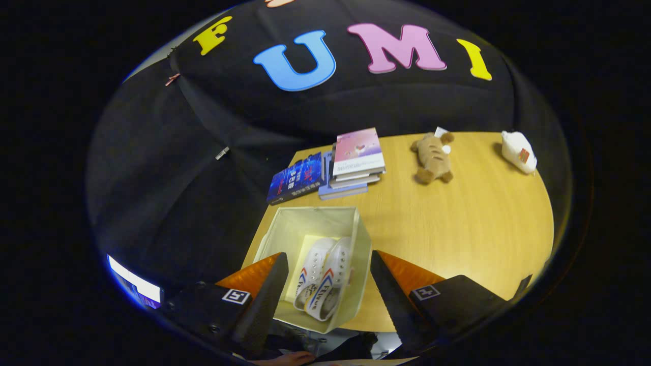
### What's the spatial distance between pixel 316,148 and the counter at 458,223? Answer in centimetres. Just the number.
75.2

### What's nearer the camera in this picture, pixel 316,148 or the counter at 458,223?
counter at 458,223

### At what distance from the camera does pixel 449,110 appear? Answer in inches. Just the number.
20.2

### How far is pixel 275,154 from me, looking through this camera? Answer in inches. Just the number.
37.9

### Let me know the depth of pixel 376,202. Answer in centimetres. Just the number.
49.5

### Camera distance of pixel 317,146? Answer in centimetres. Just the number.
86.9

